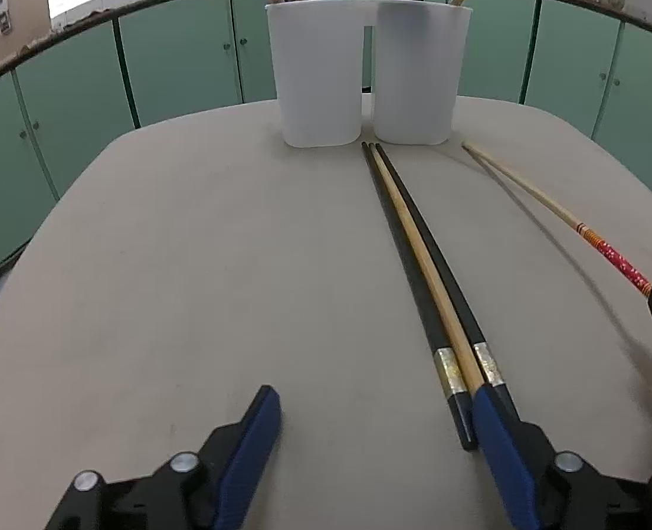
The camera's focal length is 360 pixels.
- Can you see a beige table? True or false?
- true
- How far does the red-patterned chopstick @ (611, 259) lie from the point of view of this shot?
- 13.3 centimetres
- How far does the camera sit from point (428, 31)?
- 21.2 centimetres
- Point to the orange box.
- not visible
